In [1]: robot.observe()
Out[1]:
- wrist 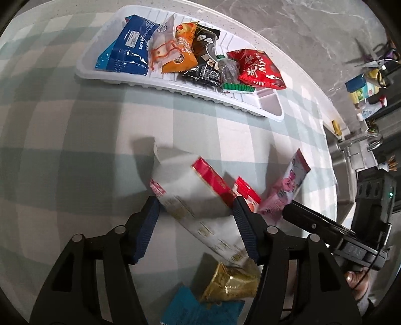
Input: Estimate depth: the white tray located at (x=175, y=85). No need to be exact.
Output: 6 inches, roughly.
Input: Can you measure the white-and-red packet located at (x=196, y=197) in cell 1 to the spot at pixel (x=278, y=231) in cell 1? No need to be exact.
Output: That's roughly 3 inches.
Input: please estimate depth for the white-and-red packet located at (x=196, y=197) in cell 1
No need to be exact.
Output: Looks like 5 inches.
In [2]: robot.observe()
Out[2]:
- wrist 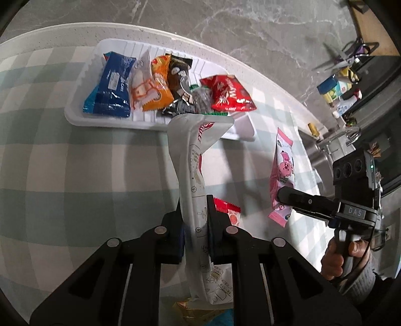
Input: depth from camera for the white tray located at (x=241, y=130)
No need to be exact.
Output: Approximately 12 inches.
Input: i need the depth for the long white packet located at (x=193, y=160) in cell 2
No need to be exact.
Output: It's roughly 4 inches from the lens.
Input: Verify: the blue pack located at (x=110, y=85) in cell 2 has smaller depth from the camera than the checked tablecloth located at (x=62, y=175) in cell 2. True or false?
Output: False.
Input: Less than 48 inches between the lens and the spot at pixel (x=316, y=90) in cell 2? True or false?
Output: True.
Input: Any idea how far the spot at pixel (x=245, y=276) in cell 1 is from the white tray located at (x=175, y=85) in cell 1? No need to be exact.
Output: 9 inches
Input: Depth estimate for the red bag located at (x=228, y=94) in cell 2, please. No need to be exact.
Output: Roughly 10 inches.
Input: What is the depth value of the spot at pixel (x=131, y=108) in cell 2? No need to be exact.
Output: 8 inches.
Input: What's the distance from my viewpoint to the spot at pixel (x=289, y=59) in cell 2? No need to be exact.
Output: Around 14 inches.
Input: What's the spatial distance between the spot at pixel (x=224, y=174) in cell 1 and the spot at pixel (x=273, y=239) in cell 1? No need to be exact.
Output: That's roughly 5 inches.
